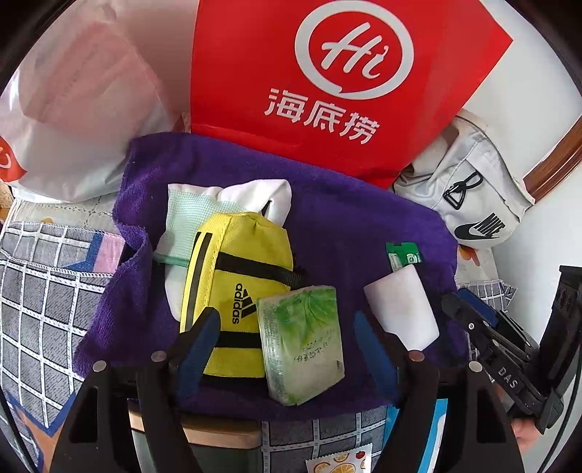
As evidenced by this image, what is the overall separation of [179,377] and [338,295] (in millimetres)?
156

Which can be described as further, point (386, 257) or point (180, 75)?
point (386, 257)

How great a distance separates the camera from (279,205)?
0.174 m

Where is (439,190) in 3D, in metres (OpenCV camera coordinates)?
(0.195, -0.081, 0.231)

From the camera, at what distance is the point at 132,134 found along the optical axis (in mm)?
131

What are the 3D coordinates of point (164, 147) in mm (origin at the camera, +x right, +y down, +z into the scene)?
(-106, -91, 157)

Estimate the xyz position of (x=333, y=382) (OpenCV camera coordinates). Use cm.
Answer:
(3.3, 9.2, 13.6)

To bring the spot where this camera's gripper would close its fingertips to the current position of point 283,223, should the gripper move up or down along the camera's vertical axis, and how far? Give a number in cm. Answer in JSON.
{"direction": "up", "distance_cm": 6.1}

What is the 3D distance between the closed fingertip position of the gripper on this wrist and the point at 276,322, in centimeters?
0.9

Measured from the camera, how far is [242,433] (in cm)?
8.4

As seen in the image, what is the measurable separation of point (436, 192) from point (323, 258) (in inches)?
7.16

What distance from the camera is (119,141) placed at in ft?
0.403

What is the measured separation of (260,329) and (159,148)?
0.165 meters

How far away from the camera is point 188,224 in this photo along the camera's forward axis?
15.2cm

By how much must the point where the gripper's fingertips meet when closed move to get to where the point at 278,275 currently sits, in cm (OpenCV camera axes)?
(-0.6, -1.9, 2.1)

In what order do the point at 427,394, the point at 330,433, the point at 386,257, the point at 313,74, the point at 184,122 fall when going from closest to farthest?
the point at 427,394 < the point at 313,74 < the point at 330,433 < the point at 184,122 < the point at 386,257

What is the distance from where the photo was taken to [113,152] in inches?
4.92

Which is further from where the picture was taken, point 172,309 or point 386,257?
point 386,257

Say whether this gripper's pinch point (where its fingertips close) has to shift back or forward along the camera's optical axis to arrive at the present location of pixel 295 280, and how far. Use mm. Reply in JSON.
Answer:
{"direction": "forward", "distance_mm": 30}

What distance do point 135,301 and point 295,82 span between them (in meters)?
0.191

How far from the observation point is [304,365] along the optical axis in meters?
0.129

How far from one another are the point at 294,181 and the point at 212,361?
0.167m

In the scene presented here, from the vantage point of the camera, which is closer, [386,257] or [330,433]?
[330,433]

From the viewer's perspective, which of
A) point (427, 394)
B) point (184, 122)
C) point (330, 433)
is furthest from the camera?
point (184, 122)

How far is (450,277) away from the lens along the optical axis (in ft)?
0.719

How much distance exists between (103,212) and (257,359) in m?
0.189

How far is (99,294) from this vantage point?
0.132 metres
